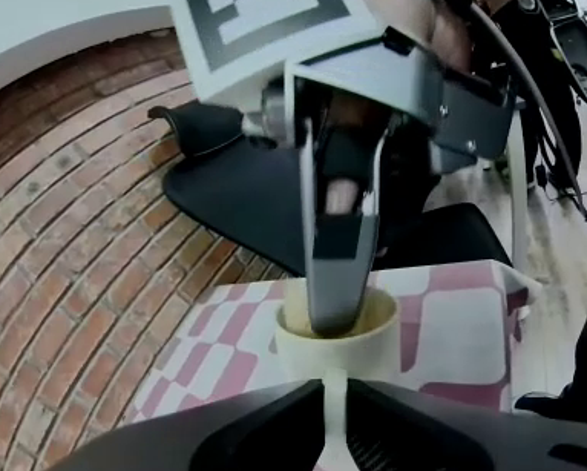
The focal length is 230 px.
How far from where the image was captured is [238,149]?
62.9 cm

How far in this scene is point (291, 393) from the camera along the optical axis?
3.13 inches

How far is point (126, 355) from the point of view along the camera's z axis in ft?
1.431

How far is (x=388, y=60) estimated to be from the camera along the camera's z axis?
6.7 centimetres

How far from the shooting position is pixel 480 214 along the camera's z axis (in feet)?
2.308

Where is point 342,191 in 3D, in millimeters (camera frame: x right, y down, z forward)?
(20, -19, 95)

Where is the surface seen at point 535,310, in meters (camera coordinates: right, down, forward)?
(1.041, 0.295, 0.646)

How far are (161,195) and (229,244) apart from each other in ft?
0.747

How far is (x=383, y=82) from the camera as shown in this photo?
0.228 feet

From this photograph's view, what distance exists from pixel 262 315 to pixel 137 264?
35.1 cm

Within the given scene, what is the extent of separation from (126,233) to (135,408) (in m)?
0.384

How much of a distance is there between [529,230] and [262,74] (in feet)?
5.277

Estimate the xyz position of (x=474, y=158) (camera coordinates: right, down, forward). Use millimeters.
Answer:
(91, -43, 98)

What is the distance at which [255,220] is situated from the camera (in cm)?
53.1

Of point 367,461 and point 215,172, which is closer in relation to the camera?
point 367,461

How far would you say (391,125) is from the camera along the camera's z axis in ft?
0.283

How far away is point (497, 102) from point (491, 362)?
0.608 feet

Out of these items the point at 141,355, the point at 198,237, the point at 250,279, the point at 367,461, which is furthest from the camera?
the point at 250,279

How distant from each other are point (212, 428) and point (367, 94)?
4.34 inches

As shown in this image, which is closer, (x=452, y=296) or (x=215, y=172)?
(x=452, y=296)

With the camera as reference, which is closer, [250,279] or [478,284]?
[478,284]

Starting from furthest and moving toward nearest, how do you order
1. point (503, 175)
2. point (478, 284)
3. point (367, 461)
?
point (503, 175) → point (478, 284) → point (367, 461)

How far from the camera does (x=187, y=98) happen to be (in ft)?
2.258
